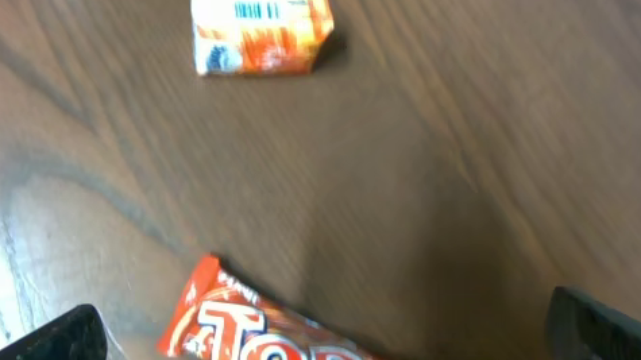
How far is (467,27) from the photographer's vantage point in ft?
1.079

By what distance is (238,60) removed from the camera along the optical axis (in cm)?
24.7

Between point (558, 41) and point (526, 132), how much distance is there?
9.0 centimetres

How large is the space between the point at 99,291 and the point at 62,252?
0.028m

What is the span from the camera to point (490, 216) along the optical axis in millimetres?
300

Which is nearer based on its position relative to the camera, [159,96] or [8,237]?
[8,237]

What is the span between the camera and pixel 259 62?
25.4cm

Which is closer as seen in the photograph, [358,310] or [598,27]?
[358,310]

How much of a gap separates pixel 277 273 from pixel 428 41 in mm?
196

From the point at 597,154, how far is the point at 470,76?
0.390ft

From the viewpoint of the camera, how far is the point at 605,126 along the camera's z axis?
1.131 ft

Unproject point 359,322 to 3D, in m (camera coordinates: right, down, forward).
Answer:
(0.023, 0.084, 0.259)

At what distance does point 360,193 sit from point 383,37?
115mm

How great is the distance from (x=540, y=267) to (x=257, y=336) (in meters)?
0.201

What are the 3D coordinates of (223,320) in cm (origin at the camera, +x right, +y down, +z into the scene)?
(-4.9, 7.0, 21.9)

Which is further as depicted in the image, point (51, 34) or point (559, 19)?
point (559, 19)

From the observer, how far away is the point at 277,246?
256 mm

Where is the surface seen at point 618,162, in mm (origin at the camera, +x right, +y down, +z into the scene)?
(232, -14, 341)

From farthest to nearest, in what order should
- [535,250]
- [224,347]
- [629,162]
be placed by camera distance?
[629,162] > [535,250] > [224,347]

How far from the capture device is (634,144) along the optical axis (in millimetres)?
349

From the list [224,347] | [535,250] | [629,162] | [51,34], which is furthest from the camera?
[629,162]

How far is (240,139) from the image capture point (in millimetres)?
264

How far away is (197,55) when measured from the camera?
246 mm
